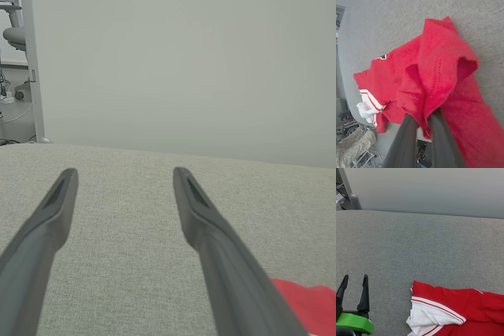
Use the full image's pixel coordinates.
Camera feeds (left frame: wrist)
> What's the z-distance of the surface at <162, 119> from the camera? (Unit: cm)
69.7
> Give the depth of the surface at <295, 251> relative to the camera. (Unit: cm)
32.0
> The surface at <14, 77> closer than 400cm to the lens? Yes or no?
yes
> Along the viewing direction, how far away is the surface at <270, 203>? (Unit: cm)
39.6
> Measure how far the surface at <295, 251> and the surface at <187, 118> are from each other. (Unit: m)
0.456
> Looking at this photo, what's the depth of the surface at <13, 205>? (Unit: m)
0.296
